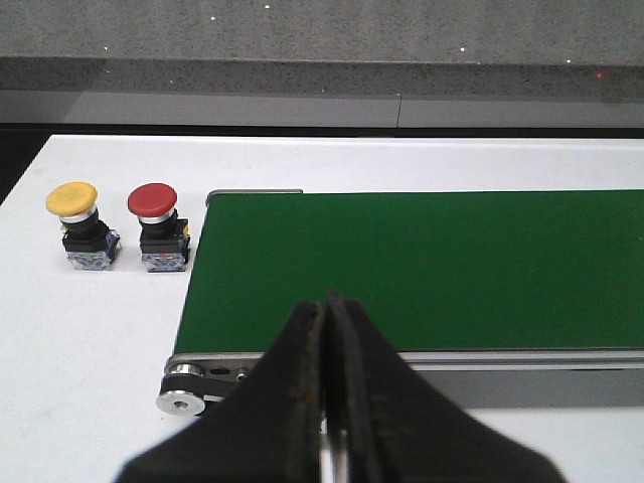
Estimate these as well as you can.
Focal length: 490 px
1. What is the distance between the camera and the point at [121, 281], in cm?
I'd estimate 42.9cm.
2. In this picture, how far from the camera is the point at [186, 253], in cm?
Close to 43.5cm.
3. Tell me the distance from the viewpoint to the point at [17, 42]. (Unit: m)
Roughly 0.555m from the viewpoint.
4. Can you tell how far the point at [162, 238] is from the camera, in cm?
Somewhere near 41.3cm.
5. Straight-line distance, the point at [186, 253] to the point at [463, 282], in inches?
It's about 9.3in.
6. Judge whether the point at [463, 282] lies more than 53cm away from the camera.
no
